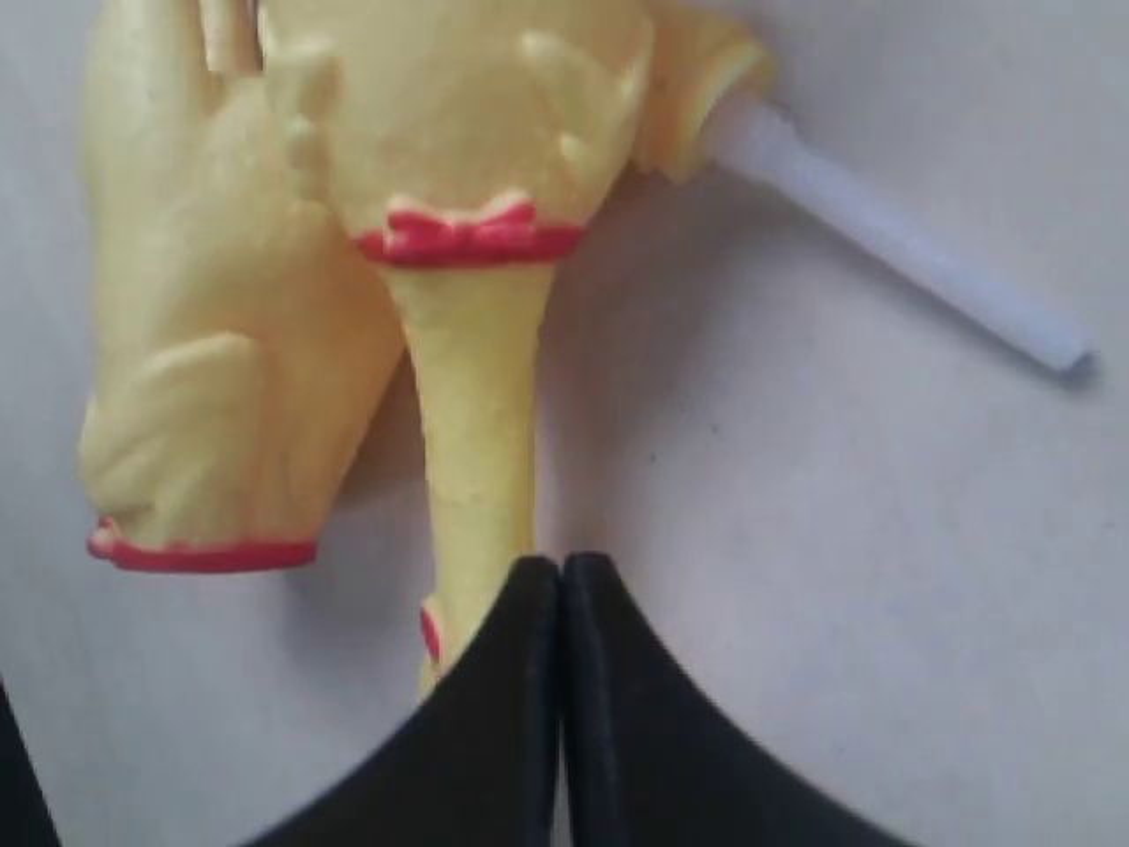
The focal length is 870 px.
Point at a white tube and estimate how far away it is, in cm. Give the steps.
Pixel: (750, 140)
Edge pixels: (714, 115), (1090, 351)
Span in the image = sqrt((1090 - 714)^2 + (351 - 115)^2) = 444 px
True span ≈ 10.4 cm
Distance = focal length * true span / span in the image = 870 * 10.4 / 444 = 20.4 cm
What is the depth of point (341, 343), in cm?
21.5
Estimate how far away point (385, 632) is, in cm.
26.0
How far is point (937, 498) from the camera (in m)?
0.213
